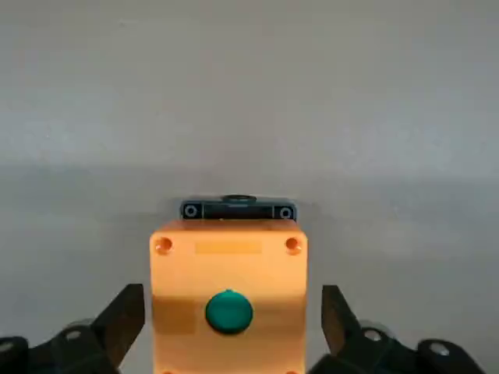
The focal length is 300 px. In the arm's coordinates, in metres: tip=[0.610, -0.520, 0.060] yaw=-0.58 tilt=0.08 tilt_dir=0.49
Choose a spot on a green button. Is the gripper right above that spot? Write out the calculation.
Green button: pixel (229, 311)
Where the gripper would land: (234, 289)
Error right in the image ≈ -0.002 m
Error up in the image ≈ -0.001 m
Image right, in the arm's axes = (cos(yaw), sin(yaw)) = (cos(-0.58), sin(-0.58)) = (0.836, -0.548)
Image up, in the arm's axes = (-sin(yaw), cos(yaw)) = (0.548, 0.836)
Move = error right × image right + error up × image up = -0.002 × (0.836, -0.548) + (-0.001) × (0.548, 0.836) = (-0.002, 0.000) m
Goal = tip + move = (0.610, -0.520) + (-0.002, 0.000) = (0.608, -0.520) m
Distance to move = √((-0.002)² + 0.000²) = 0.002 m
Lined up (within 0.02 m)? 0.002 < 0.02, so yes
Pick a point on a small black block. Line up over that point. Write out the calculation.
Small black block: pixel (238, 211)
Where the gripper would land: (234, 289)
Error right in the image ≈ 0.001 m
Error up in the image ≈ 0.037 m
Image right, in the arm's axes = (cos(yaw), sin(yaw)) = (cos(-0.58), sin(-0.58)) = (0.836, -0.548)
Image up, in the arm's axes = (-sin(yaw), cos(yaw)) = (0.548, 0.836)
Move = error right × image right + error up × image up = 0.001 × (0.836, -0.548) + 0.037 × (0.548, 0.836) = (0.021, 0.030) m
Goal = tip + move = (0.610, -0.520) + (0.021, 0.030) = (0.631, -0.490) m
Distance to move = √(0.021² + 0.030²) = 0.037 m
Lined up before the move (within 0.02 m)? 0.037 ≥ 0.02, so no
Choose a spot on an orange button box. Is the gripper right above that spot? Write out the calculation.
Orange button box: pixel (228, 258)
Where the gripper would land: (234, 289)
Error right in the image ≈ -0.002 m
Error up in the image ≈ 0.023 m
Image right, in the arm's axes = (cos(yaw), sin(yaw)) = (cos(-0.58), sin(-0.58)) = (0.836, -0.548)
Image up, in the arm's axes = (-sin(yaw), cos(yaw)) = (0.548, 0.836)
Move = error right × image right + error up × image up = -0.002 × (0.836, -0.548) + 0.023 × (0.548, 0.836) = (0.011, 0.020) m
Goal = tip + move = (0.610, -0.520) + (0.011, 0.020) = (0.621, -0.500) m
Distance to move = √(0.011² + 0.020²) = 0.023 m
Lined up (within 0.02 m)? 0.023 ≥ 0.02, so no
